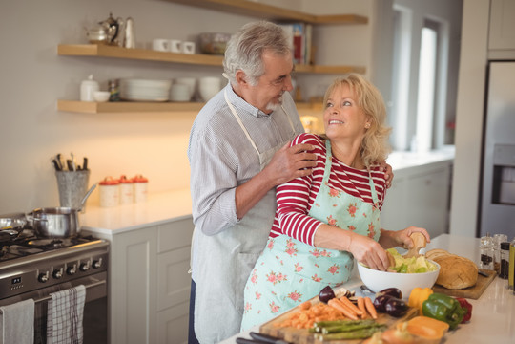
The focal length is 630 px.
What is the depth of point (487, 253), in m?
2.320
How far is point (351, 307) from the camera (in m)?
1.674
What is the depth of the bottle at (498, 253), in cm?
231.6
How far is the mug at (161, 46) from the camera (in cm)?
369.7
